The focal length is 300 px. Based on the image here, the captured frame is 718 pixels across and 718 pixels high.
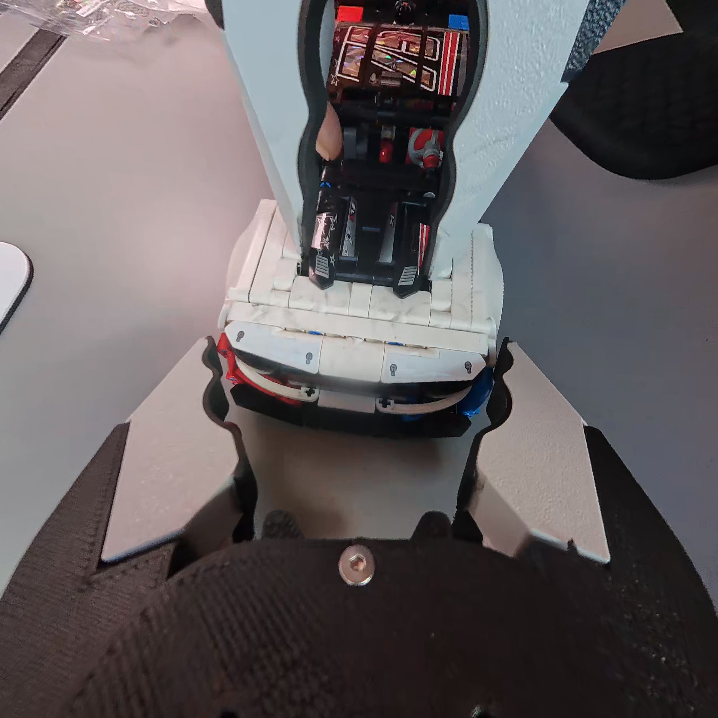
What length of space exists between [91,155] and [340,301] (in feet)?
0.823

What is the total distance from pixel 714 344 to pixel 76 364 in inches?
13.88

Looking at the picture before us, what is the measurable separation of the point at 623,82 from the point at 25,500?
455mm

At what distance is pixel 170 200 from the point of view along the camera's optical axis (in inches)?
8.16

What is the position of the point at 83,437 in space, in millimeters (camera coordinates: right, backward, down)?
(-136, -149, 39)

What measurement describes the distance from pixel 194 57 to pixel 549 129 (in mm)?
313

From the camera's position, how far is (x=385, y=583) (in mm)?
48

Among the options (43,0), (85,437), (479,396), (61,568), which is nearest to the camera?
(61,568)

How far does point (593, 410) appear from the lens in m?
0.155

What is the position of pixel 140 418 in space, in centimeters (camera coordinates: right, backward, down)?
(-6.0, -8.3, 1.6)

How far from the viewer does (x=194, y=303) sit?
178 millimetres

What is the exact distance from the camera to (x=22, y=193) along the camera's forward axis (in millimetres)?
208

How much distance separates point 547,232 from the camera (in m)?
0.199

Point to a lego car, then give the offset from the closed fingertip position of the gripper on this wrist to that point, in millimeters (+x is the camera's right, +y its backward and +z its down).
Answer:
(361, 311), offset (1, 33, -4)

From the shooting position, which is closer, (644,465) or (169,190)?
(644,465)

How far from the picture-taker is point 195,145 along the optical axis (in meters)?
0.228

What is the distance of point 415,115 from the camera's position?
0.434ft

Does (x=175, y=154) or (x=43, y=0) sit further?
(x=43, y=0)
